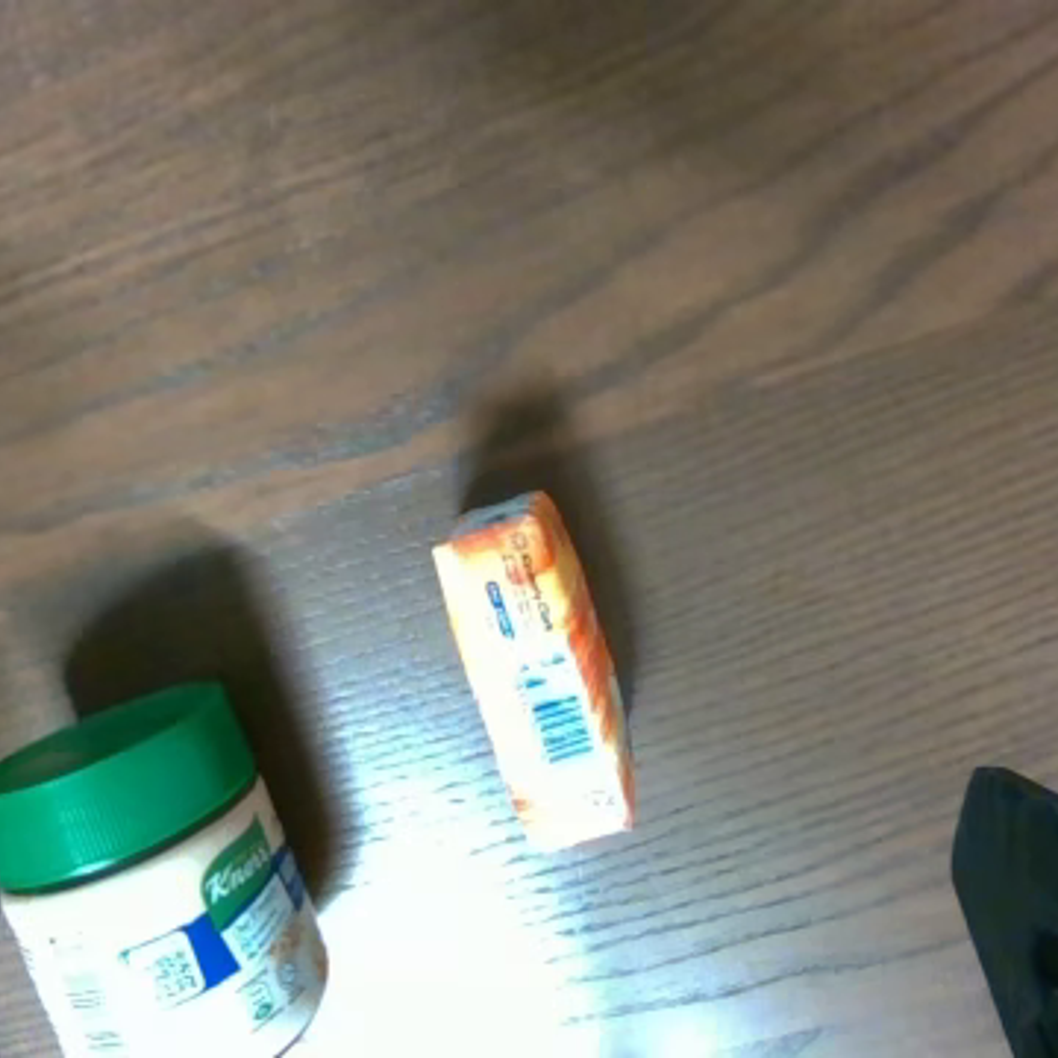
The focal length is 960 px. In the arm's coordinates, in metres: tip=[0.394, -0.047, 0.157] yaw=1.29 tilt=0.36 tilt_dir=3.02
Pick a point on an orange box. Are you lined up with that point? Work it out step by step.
Orange box: pixel (539, 665)
Where the gripper would land: (483, 646)
Error right in the picture ≈ 0.012 m
Error up in the picture ≈ -0.004 m
Picture right, in the arm's axes = (cos(yaw), sin(yaw)) = (cos(1.29), sin(1.29)) = (0.277, 0.961)
Picture up, in the arm's axes = (-sin(yaw), cos(yaw)) = (-0.961, 0.277)
Move = error right * picture right + error up * picture up = 0.012 * (0.277, 0.961) + (-0.004) * (-0.961, 0.277) = (0.007, 0.010) m
Goal = tip + move = (0.394, -0.047) + (0.007, 0.010) = (0.401, -0.037) m
Length of the move = sqrt(0.007^2 + 0.010^2) = 0.012 m
Lined up (within 0.02 m)? 0.012 < 0.02, so yes
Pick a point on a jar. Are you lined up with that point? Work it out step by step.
Jar: pixel (154, 897)
Where the gripper would land: (483, 646)
Error right in the picture ≈ -0.072 m
Error up in the picture ≈ -0.055 m
Picture right, in the arm's axes = (cos(yaw), sin(yaw)) = (cos(1.29), sin(1.29)) = (0.277, 0.961)
Picture up, in the arm's axes = (-sin(yaw), cos(yaw)) = (-0.961, 0.277)
Move = error right * picture right + error up * picture up = -0.072 * (0.277, 0.961) + (-0.055) * (-0.961, 0.277) = (0.033, -0.084) m
Goal = tip + move = (0.394, -0.047) + (0.033, -0.084) = (0.427, -0.131) m
Length of the move = sqrt(0.033^2 + (-0.084)^2) = 0.090 m
Lined up (within 0.02 m)? 0.090 >= 0.02, so no
